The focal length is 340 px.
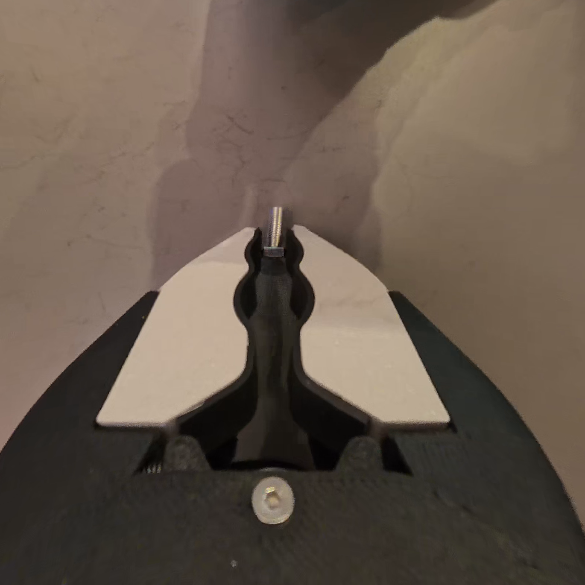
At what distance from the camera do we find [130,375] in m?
0.07

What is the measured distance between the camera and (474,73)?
0.591 feet

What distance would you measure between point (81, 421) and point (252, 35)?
189 millimetres

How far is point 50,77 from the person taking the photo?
15.0 cm

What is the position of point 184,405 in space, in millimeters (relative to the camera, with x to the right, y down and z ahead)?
(-21, 21, 67)

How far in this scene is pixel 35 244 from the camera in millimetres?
141

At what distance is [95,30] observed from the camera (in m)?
0.16

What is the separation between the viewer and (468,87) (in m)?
0.18

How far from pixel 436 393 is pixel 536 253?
140 millimetres

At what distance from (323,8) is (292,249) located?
0.488 feet

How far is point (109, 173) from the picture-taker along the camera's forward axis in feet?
0.49

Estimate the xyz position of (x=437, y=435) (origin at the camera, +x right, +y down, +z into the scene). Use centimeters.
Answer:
(2.6, 2.5, 6.6)

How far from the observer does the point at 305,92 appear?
0.17 meters

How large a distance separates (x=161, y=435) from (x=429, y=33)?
22.7cm

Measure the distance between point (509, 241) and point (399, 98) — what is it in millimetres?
90

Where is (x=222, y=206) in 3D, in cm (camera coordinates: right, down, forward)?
(-3.3, -4.0, 15.4)

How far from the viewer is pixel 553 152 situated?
18.0 cm
